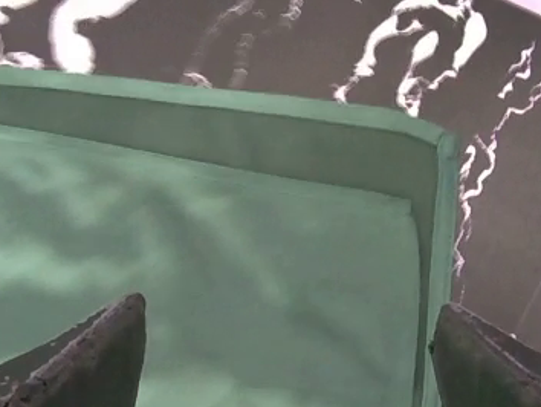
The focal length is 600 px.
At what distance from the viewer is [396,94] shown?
238 mm

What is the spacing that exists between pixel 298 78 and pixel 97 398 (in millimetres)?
163

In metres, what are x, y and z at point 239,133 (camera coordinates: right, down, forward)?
(-0.012, -0.027, 0.240)

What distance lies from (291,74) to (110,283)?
10.9 cm

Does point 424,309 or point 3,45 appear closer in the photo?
point 424,309

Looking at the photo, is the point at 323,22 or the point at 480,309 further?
the point at 323,22

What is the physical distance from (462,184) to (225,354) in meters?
0.11

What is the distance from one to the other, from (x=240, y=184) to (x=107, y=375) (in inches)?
4.86

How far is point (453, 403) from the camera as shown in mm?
126

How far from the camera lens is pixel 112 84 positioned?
0.25 m

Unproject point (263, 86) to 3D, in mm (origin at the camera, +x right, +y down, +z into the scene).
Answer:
(-3, -47, 245)

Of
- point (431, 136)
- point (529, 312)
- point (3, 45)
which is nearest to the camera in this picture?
point (529, 312)

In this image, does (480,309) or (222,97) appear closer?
(480,309)

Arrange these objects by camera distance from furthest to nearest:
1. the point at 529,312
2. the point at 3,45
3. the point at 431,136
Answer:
1. the point at 3,45
2. the point at 431,136
3. the point at 529,312

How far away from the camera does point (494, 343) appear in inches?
4.19

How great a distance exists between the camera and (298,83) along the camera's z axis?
9.59 inches

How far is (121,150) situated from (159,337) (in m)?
0.08

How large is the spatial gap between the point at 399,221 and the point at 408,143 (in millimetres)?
31

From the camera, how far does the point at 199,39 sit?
253 millimetres

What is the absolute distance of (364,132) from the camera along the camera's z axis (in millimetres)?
235

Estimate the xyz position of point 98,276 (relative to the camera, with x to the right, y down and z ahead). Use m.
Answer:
(-0.066, 0.028, 0.229)

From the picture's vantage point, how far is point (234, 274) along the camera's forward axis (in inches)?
8.85

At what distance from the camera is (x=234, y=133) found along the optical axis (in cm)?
24.0
